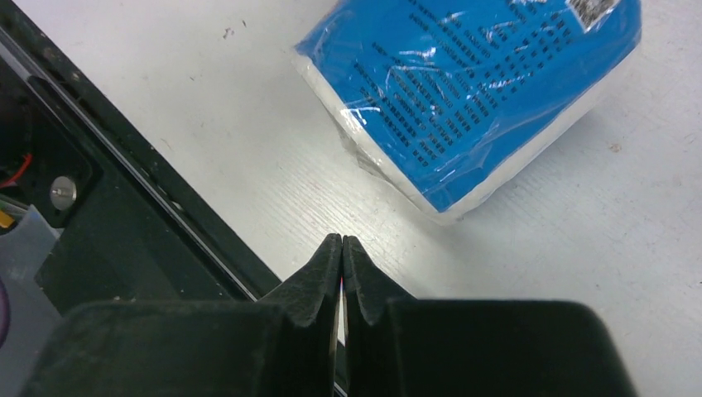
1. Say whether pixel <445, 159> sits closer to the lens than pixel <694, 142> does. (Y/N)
Y
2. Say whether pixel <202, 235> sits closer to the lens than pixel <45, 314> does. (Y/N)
Y
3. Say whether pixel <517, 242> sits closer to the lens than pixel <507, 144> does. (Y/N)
N
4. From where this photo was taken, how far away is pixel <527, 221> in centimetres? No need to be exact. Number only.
20
